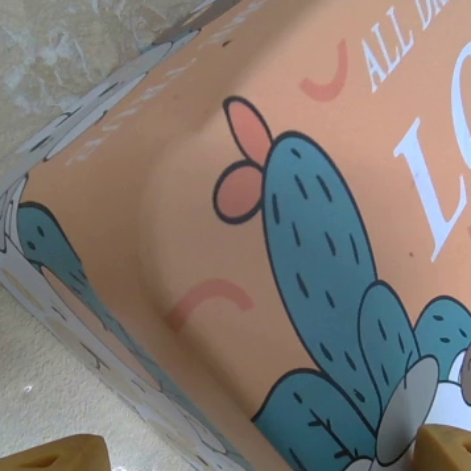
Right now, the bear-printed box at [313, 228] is 1.9 in from the gripper tips.
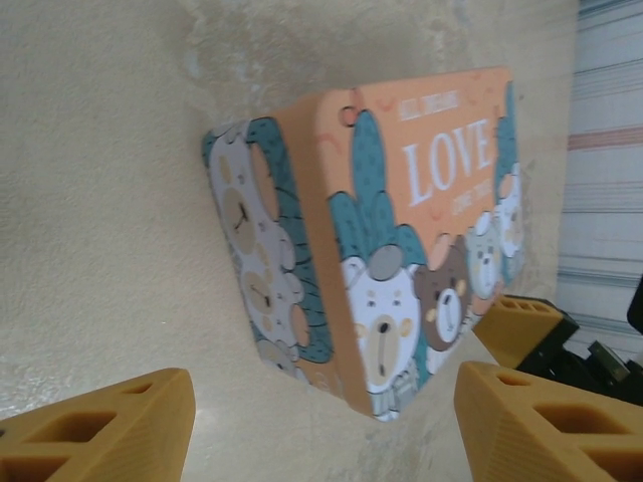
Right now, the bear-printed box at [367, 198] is 2.7 in from the gripper tips.
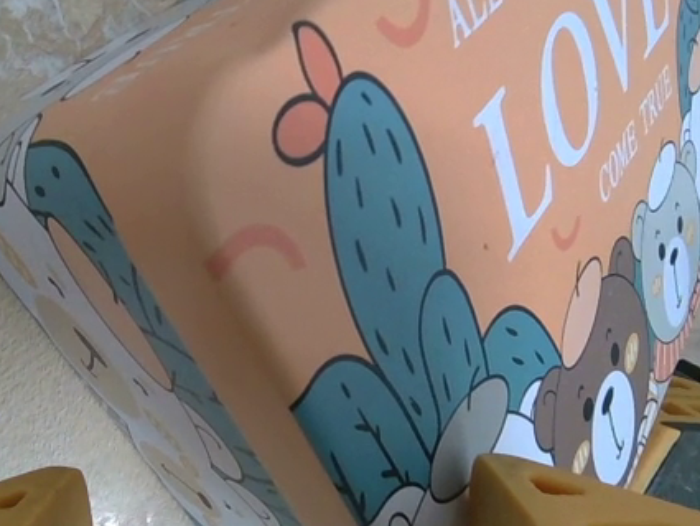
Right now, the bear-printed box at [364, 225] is 1.8 in from the gripper tips.
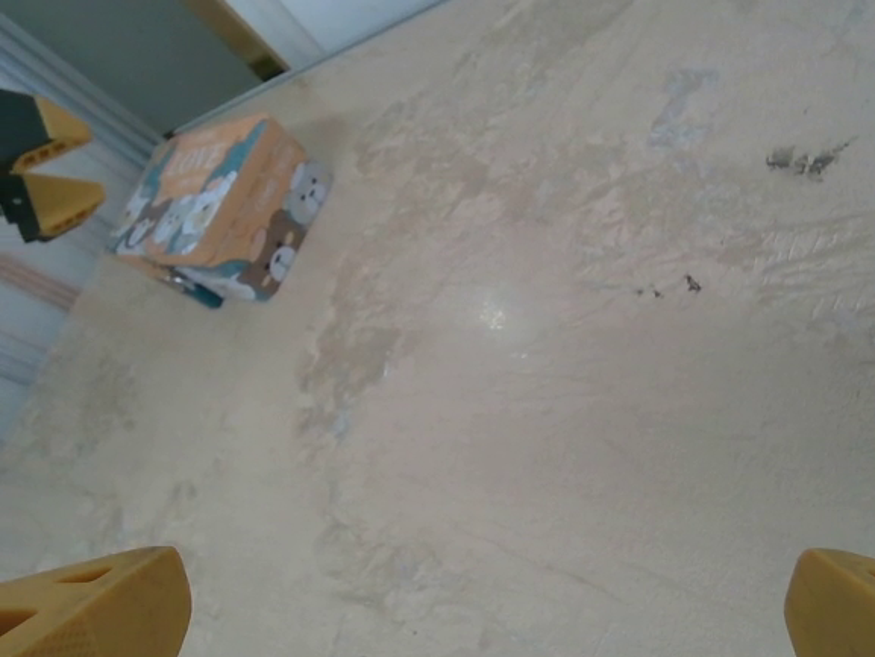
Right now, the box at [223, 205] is 16.1 in from the gripper tips.
